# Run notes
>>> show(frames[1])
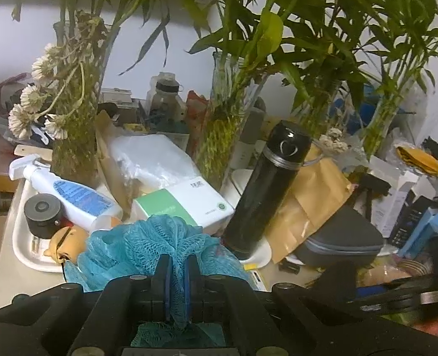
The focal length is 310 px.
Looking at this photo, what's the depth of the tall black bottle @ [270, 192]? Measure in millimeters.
464 millimeters
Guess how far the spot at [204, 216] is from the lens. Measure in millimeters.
453 millimeters
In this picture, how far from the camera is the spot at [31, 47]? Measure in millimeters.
802 millimeters
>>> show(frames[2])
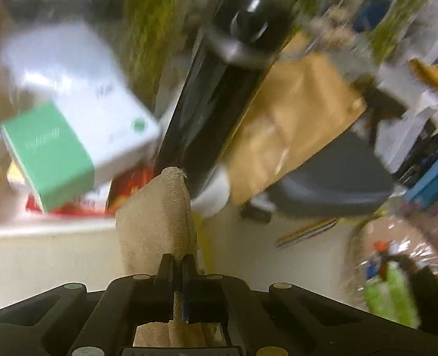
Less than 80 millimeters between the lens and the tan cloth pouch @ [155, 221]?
no
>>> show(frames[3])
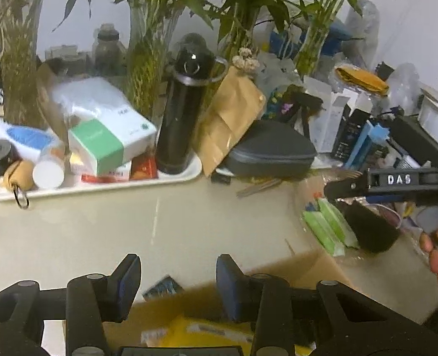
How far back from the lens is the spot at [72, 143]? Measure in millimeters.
488 millimeters
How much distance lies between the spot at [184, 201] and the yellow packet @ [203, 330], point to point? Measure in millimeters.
347 millimeters
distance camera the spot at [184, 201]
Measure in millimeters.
554 millimeters
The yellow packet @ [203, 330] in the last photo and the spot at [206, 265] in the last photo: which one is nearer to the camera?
the yellow packet @ [203, 330] in the last photo
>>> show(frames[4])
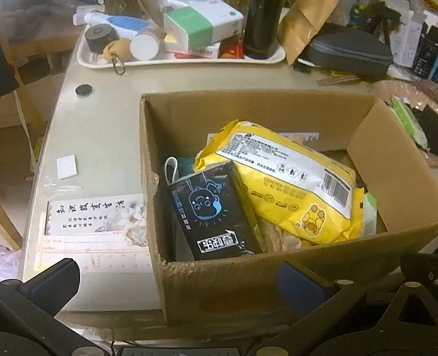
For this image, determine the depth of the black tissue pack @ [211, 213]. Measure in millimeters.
214 millimeters
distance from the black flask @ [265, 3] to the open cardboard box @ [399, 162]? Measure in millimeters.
400 millimeters
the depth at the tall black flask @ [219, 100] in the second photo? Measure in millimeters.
261 millimeters
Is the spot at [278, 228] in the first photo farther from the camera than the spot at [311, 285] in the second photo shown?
yes
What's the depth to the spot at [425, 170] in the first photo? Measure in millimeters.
796 millimeters
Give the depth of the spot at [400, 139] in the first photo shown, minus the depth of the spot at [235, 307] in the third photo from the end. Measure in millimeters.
858 millimeters
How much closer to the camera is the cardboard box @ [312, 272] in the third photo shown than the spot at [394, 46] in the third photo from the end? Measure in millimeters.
204 millimeters
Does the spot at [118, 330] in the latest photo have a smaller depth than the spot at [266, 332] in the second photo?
no
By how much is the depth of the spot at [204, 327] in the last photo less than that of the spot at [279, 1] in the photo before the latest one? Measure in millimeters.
375 millimeters
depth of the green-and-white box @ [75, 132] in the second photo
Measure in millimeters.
254 millimeters
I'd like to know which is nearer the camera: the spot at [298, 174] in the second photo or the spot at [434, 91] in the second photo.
the spot at [298, 174] in the second photo
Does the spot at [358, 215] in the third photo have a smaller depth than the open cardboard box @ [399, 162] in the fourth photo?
no
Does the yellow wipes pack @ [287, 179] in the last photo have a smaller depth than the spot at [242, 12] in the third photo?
yes
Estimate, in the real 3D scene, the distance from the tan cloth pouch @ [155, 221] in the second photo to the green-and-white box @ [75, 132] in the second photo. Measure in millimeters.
152 millimeters
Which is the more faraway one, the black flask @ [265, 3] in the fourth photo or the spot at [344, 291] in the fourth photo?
the black flask @ [265, 3] in the fourth photo
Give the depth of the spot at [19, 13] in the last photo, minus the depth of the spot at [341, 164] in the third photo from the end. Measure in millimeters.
373 millimeters
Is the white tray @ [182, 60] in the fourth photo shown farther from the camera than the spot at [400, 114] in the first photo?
no
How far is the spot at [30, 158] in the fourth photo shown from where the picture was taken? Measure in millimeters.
940 millimeters
